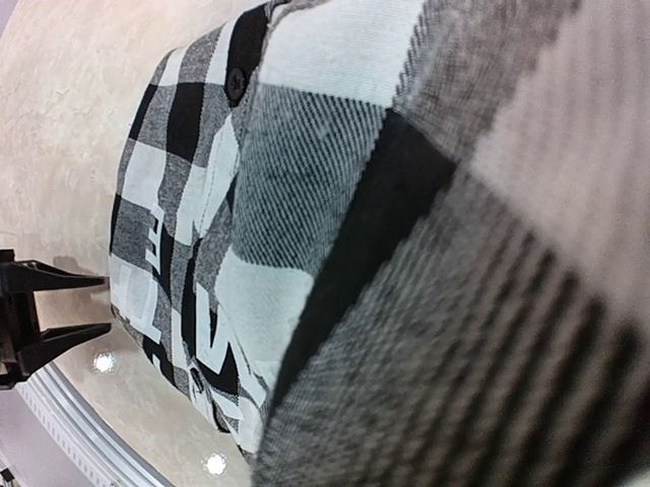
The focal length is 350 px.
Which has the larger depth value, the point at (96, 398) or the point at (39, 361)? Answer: point at (96, 398)
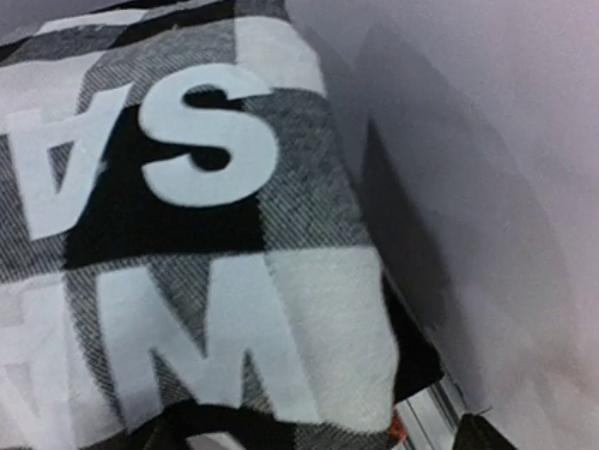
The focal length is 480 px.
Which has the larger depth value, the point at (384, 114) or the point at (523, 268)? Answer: point at (384, 114)
